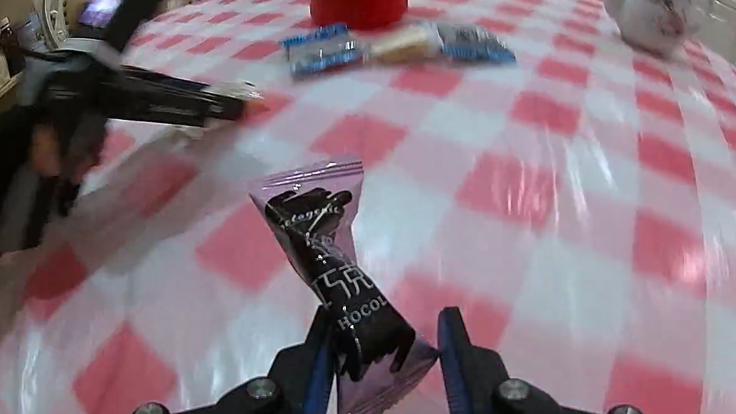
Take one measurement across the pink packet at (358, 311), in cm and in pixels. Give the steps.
Actual size ≈ 8.0 cm
Endpoints: (301, 167), (395, 403)
Size in pixels = √((395 − 301)² + (403 − 167)²) = 254 px
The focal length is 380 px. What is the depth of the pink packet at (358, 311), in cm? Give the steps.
Distance from the camera = focal length × actual size ÷ size in pixels = 380 × 8.0 ÷ 254 = 12.0 cm
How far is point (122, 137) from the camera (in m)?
0.302
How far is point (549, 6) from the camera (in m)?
0.563
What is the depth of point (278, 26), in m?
0.484
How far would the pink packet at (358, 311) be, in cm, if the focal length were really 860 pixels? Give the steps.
Distance from the camera = focal length × actual size ÷ size in pixels = 860 × 8.0 ÷ 254 = 27.1 cm
